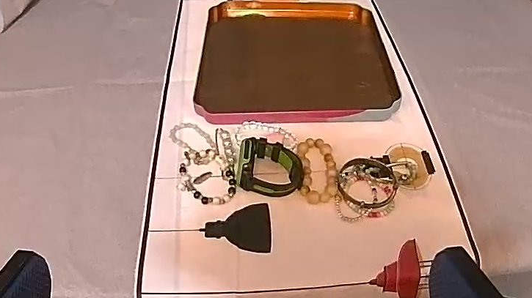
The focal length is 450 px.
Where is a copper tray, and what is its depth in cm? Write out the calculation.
Position in the image: (301, 62)
Edge pixels: (199, 62), (390, 62)
Size in the image = 390 - 199 = 191 px
Physical size ≈ 26.4 cm
Distance = focal length * physical size / size in the image = 450 * 26.4 / 191 = 62.2 cm
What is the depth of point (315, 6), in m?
0.70
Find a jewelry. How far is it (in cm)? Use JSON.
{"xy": [325, 194], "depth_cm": 45.0}
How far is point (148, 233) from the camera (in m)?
0.43
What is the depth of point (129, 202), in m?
0.46
